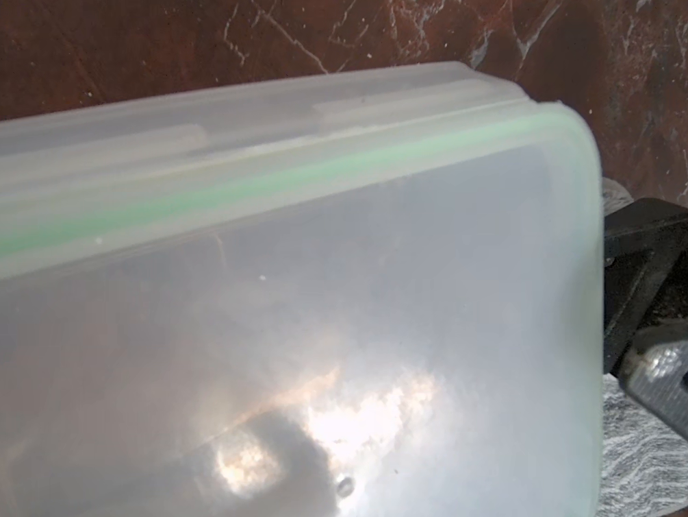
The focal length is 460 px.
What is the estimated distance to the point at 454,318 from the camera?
13.4 cm

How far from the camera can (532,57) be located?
23.4 cm

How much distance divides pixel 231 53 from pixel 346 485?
13.4cm

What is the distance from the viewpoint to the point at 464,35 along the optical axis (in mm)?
209

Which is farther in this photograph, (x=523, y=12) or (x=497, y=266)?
(x=523, y=12)

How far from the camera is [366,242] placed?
123 mm

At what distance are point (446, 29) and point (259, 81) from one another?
8.8 centimetres

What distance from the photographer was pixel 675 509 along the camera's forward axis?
13.95 inches

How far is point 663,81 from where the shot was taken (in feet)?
0.966

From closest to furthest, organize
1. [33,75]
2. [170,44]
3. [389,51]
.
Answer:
1. [33,75]
2. [170,44]
3. [389,51]

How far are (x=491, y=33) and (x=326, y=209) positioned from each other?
14.3 cm

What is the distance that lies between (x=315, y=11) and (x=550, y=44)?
0.127 m

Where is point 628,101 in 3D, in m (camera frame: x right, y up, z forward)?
(0.149, 0.077, 0.279)

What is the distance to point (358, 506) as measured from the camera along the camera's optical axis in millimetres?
139

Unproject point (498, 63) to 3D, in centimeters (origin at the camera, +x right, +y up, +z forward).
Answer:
(6.6, 7.9, 22.3)

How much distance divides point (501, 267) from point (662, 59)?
226 mm

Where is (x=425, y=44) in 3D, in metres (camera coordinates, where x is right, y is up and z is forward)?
(0.031, 0.080, 0.198)

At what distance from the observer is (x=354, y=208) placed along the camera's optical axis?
0.400ft

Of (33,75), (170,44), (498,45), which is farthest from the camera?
(498,45)

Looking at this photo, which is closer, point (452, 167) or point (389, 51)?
point (452, 167)

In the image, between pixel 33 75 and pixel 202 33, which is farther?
pixel 202 33

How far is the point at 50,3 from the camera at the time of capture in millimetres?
123
